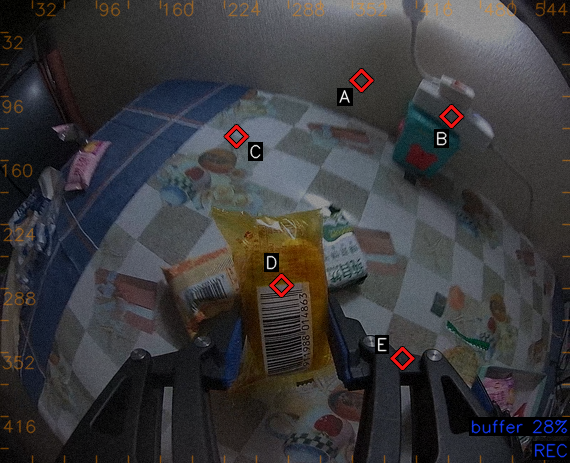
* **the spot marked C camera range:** 27.1 centimetres
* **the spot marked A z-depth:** 25.0 centimetres
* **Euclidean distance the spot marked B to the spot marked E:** 27.5 centimetres
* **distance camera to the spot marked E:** 6.8 centimetres
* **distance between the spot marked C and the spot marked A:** 21.1 centimetres
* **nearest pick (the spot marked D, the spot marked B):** the spot marked D
